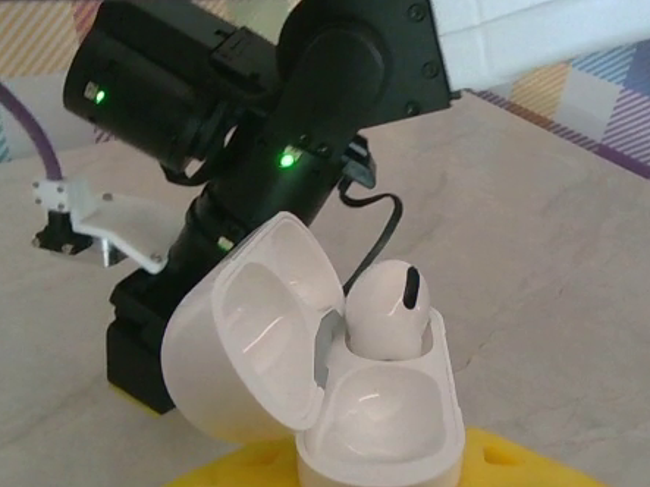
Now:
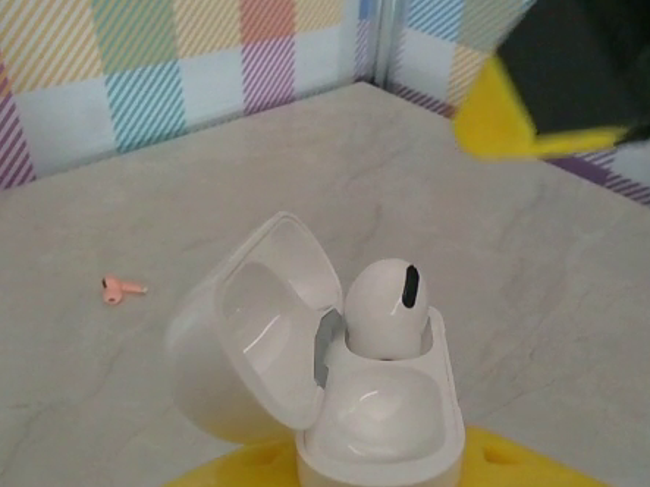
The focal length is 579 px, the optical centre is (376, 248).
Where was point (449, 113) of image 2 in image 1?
[513, 109]
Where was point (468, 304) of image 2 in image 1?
[513, 251]
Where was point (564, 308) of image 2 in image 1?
[594, 263]
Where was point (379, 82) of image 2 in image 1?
hidden
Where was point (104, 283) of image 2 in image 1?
hidden
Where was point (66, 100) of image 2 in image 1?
hidden
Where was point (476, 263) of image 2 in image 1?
[522, 223]
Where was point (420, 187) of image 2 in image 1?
[480, 162]
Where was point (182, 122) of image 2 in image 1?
hidden
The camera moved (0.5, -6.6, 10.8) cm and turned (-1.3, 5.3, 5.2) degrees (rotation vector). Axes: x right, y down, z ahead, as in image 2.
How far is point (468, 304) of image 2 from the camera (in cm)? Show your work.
Same point in image 1: (513, 251)
Lens distortion: small
With the camera's turn undone = (513, 251) rotated by (1.3, -5.3, -5.2) degrees = (457, 228)
Shift in y = 228 - 304 = -76 px
Pixels from centre = 228 - 248 = -20 px
Depth = (focal length * move down - pixels from centre * move ahead) / shift = (579 * (-6.6) - (-20) * 10.8) / (-76) = (-3821.4 - (-216)) / (-76) = -3605.4 / (-76) = 47.4 cm
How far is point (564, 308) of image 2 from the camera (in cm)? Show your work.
Same point in image 1: (594, 263)
Lens distortion: small
With the camera's turn undone = (594, 263) rotated by (1.3, -5.3, -5.2) degrees = (535, 233)
Shift in y = 233 - 308 = -75 px
Pixels from centre = 233 - 248 = -15 px
Depth = (focal length * move down - pixels from centre * move ahead) / shift = (579 * (-6.6) - (-15) * 10.8) / (-75) = (-3821.4 - (-162)) / (-75) = -3659.4 / (-75) = 48.8 cm
